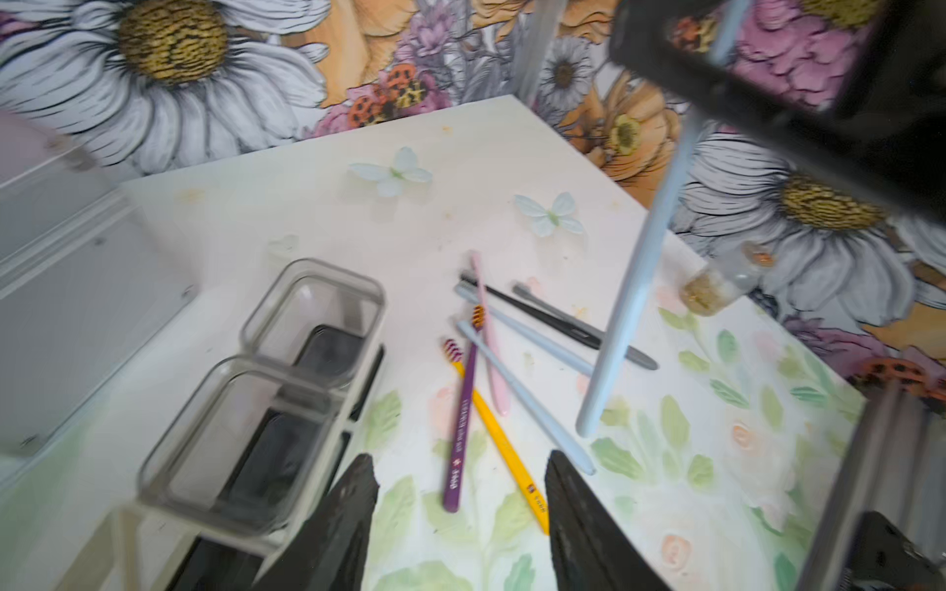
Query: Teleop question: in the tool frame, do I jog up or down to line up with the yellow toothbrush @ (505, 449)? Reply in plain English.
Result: In the tool frame, pointing straight at the yellow toothbrush @ (505, 449) requires the gripper to move down.
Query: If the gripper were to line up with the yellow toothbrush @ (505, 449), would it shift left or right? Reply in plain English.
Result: In the photo, the yellow toothbrush @ (505, 449) is found to the right of the gripper.
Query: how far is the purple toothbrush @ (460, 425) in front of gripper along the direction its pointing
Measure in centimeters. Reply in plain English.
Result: Moving straight along its axis, the tool tip reaches the level of the purple toothbrush @ (460, 425) after 15.4 cm.
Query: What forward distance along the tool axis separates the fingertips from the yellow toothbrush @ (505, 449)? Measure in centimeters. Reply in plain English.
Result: Depth-wise, along the approach, the yellow toothbrush @ (505, 449) lies in front of the fingers by 14.5 cm.
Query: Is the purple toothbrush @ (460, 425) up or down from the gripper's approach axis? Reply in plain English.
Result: For pointing at the purple toothbrush @ (460, 425), the required vertical shift in the gripper frame is down.
